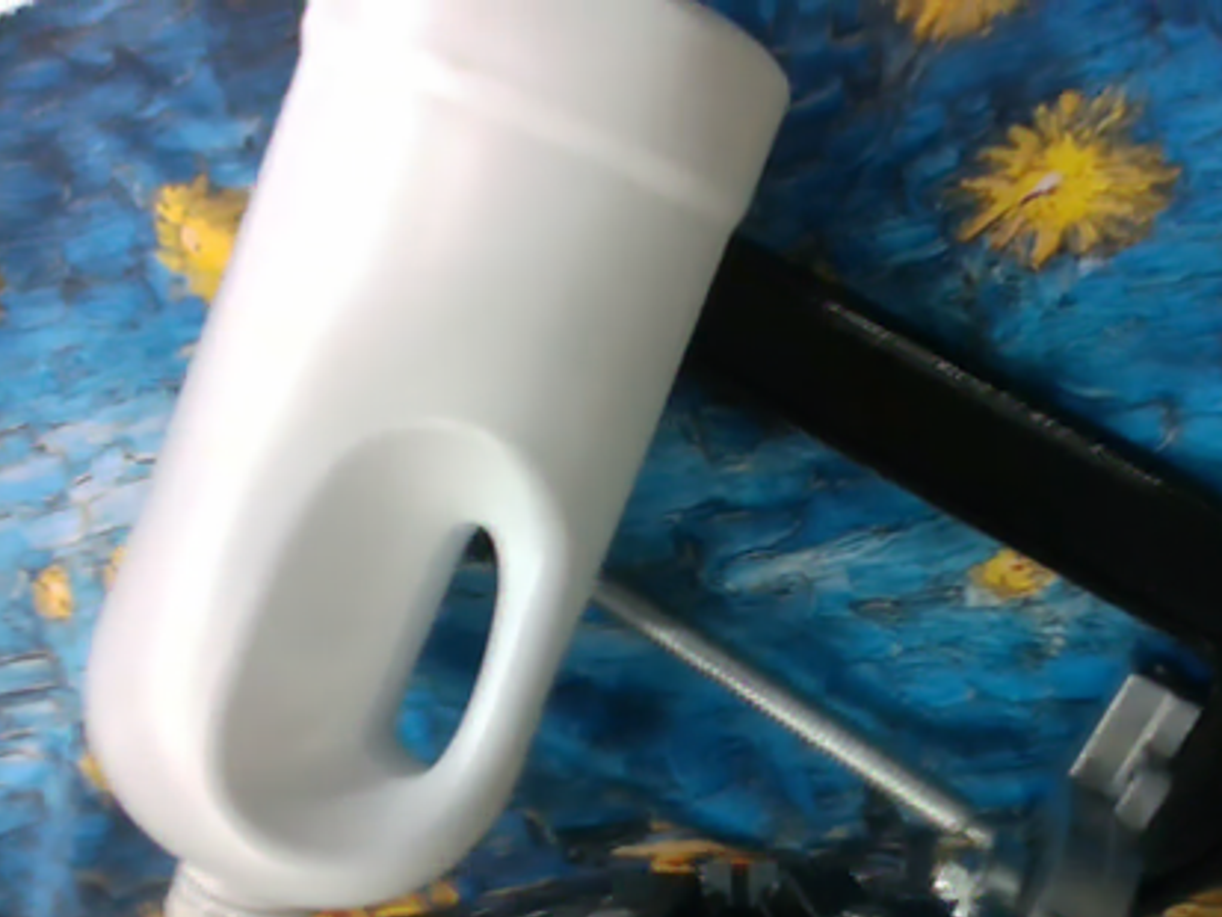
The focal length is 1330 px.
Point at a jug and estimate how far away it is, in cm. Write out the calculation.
Position in the image: (513, 161)
Opposite edges: (190, 376), (609, 539)
Apparent span = √((609 − 190)² + (539 − 376)²) = 450 px
Physical span ≈ 11.8 cm
Depth = focal length × physical span / apparent span = 1330 × 11.8 / 450 = 34.9 cm
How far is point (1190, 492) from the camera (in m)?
0.392
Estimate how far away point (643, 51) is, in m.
0.323
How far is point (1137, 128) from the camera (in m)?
0.390
